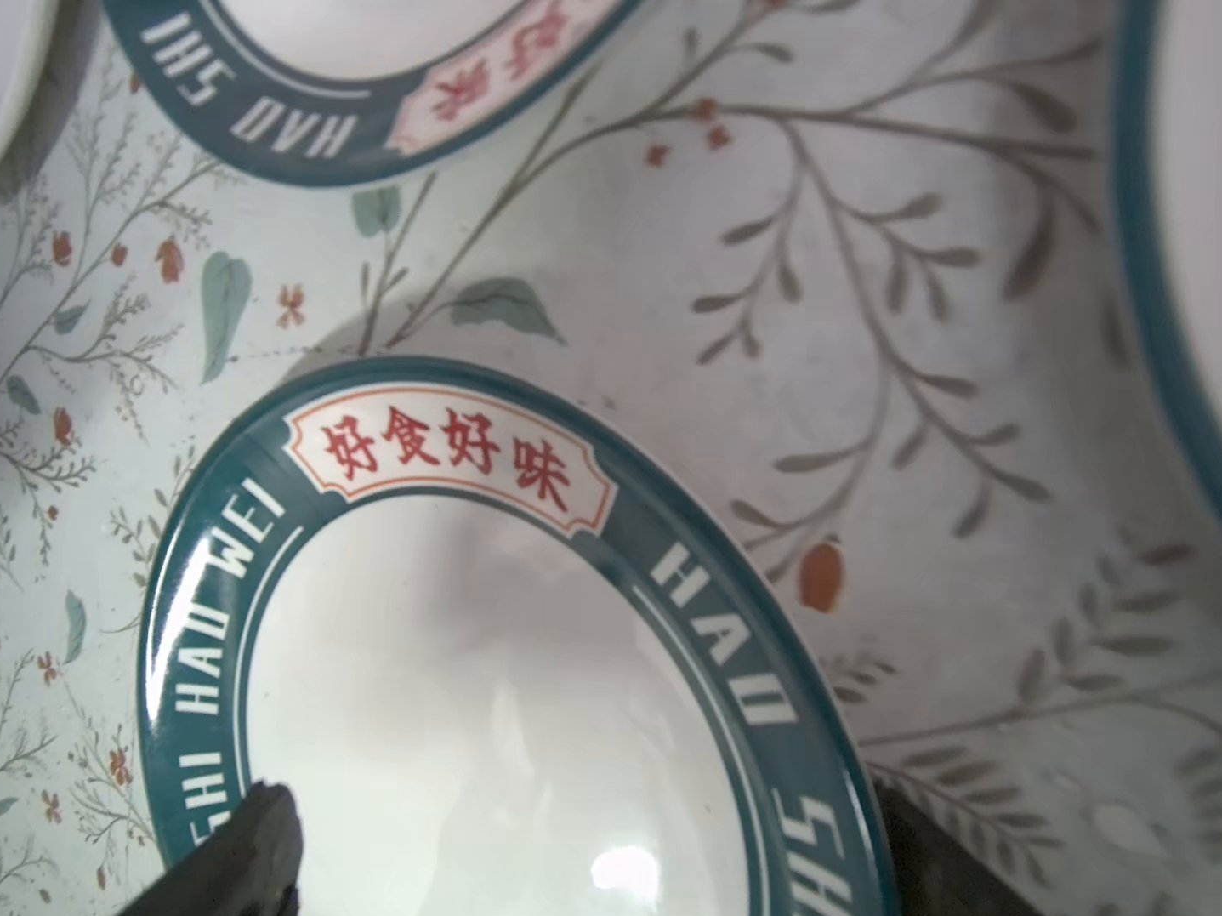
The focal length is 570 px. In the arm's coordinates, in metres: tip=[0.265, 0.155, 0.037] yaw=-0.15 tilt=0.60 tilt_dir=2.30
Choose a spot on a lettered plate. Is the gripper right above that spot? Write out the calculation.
Lettered plate: at (460, 628)
Where the gripper would land: (620, 765)
Offset right in the picture ≈ -0.038 m
Offset up in the picture ≈ 0.021 m
Picture right, in the arm's axes = (cos(yaw), sin(yaw)) = (cos(-0.15), sin(-0.15)) = (0.989, -0.149)
Picture up, in the arm's axes = (-sin(yaw), cos(yaw)) = (0.149, 0.989)
Move = offset right × picture right + offset up × picture up = -0.038 × (0.989, -0.149) + 0.021 × (0.149, 0.989) = (-0.034, 0.026) m
Goal = tip + move = (0.265, 0.155) + (-0.034, 0.026) = (0.231, 0.181) m
Distance to move = √((-0.034)² + 0.026²) = 0.043 m
Lined up (within 0.02 m)? 0.043 ≥ 0.02, so no
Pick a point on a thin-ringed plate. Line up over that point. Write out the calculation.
Thin-ringed plate: at (324, 93)
Where the gripper would land: (620, 765)
Offset right in the picture ≈ -0.065 m
Offset up in the picture ≈ 0.126 m
Picture right, in the arm's axes = (cos(yaw), sin(yaw)) = (cos(-0.15), sin(-0.15)) = (0.989, -0.149)
Picture up, in the arm's axes = (-sin(yaw), cos(yaw)) = (0.149, 0.989)
Move = offset right × picture right + offset up × picture up = -0.065 × (0.989, -0.149) + 0.126 × (0.149, 0.989) = (-0.046, 0.134) m
Goal = tip + move = (0.265, 0.155) + (-0.046, 0.134) = (0.219, 0.289) m
Distance to move = √((-0.046)² + 0.134²) = 0.142 m
Lined up before the move (within 0.02 m)? 0.142 ≥ 0.02, so no
